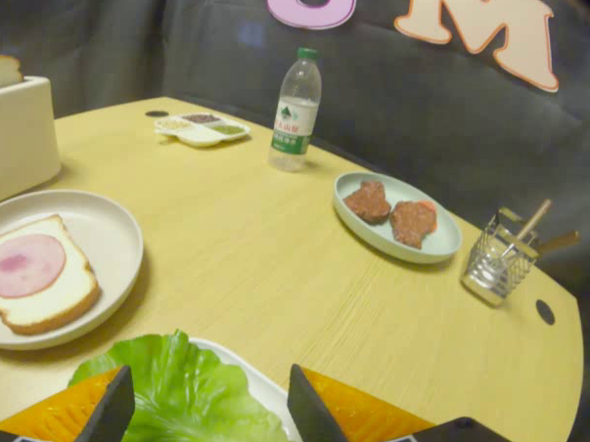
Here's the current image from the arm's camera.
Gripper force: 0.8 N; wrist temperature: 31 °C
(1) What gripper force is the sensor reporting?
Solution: The gripper force is 0.8 N.
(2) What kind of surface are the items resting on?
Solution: They are resting on a pale yellowish wooden table.
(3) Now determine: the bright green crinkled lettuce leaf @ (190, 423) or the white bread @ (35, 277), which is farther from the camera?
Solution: The white bread.
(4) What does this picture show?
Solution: A robot's gripper is over a table set with food, including lettuce, a slice of bread topped with a round pink slice, and a dish of brown meat-like pieces, along with a plastic bottle and a small wire basket.
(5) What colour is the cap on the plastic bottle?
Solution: The bottle's cap is green.
